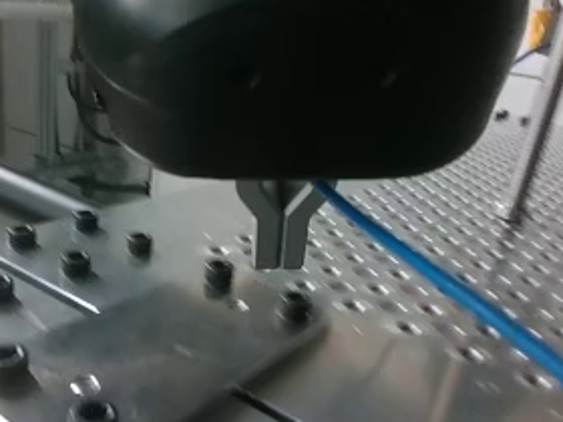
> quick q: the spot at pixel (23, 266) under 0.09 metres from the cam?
No.
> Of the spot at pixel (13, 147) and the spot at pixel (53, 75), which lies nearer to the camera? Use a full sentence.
The nearer to the camera, of the spot at pixel (13, 147) and the spot at pixel (53, 75), is the spot at pixel (53, 75).
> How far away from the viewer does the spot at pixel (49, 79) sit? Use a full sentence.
The distance from the camera to the spot at pixel (49, 79) comes out to 1.98 metres.
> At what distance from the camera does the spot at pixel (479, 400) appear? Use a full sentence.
The spot at pixel (479, 400) sits 0.17 metres from the camera.
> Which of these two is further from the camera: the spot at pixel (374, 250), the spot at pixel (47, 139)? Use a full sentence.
Comparing the spot at pixel (47, 139) and the spot at pixel (374, 250), the more distant object is the spot at pixel (47, 139).
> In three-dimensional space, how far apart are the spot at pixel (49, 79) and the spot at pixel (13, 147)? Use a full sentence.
The distance of the spot at pixel (49, 79) from the spot at pixel (13, 147) is about 0.56 metres.
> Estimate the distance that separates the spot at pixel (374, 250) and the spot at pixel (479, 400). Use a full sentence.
The distance from the spot at pixel (374, 250) to the spot at pixel (479, 400) is 0.10 metres.
